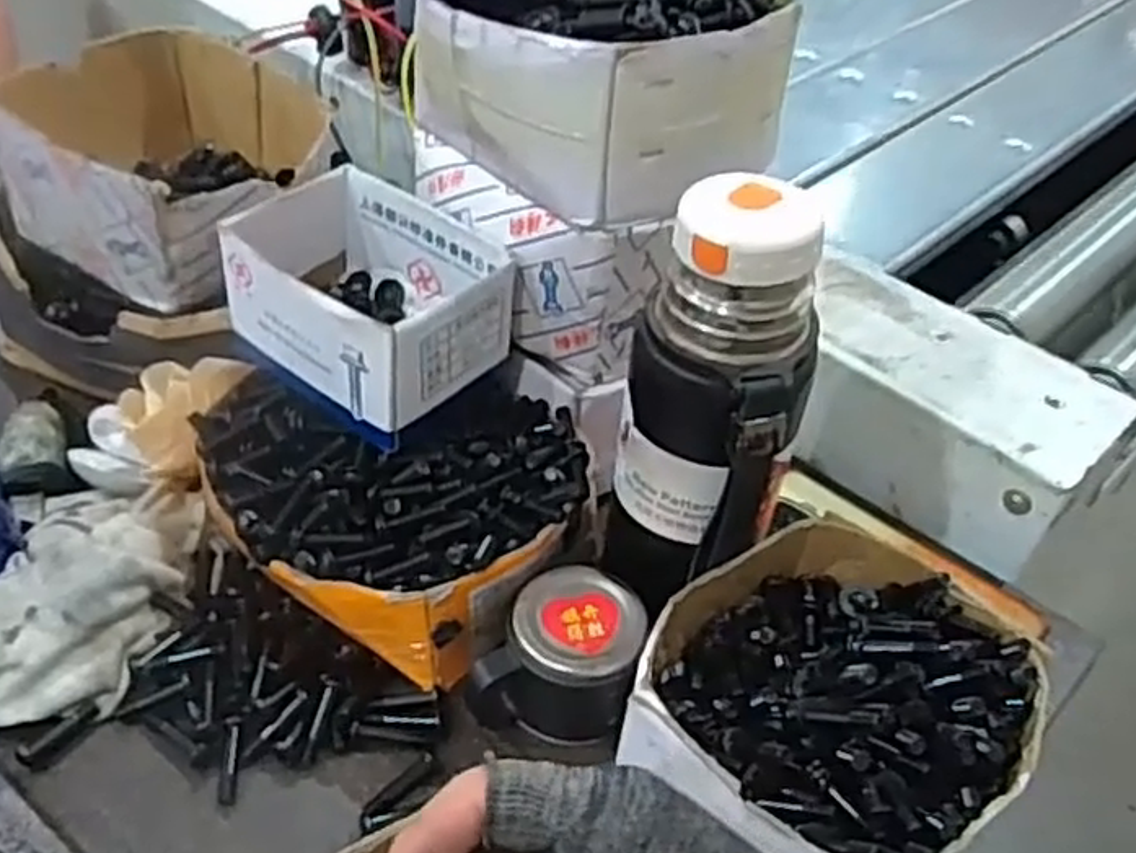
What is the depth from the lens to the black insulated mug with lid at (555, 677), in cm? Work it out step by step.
Edge pixels: (563, 565), (563, 762)
Real span across the view ~ 9.1 cm
Span in the image = 762 - 565 = 197 px
Focal length ~ 1060 px
Depth = focal length * real span / span in the image = 1060 * 9.1 / 197 = 49.0 cm
